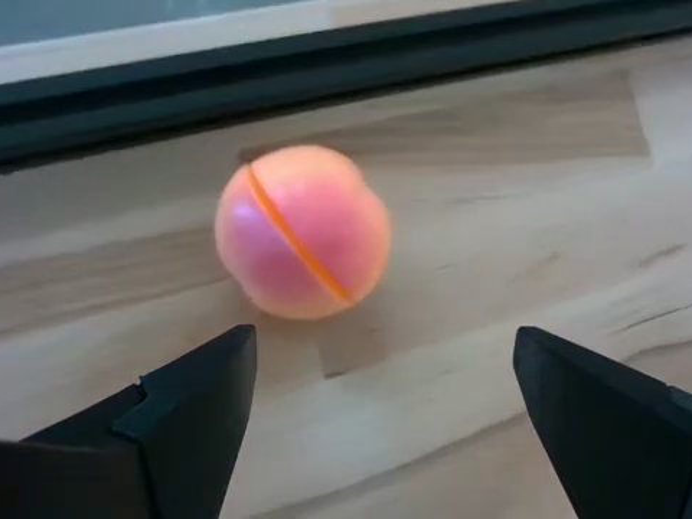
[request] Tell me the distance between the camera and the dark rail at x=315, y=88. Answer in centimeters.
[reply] Around 16.2 centimeters.
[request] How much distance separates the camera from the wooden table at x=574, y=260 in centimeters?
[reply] Around 19.3 centimeters.
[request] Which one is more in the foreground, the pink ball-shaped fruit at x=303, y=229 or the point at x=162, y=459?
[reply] The point at x=162, y=459.
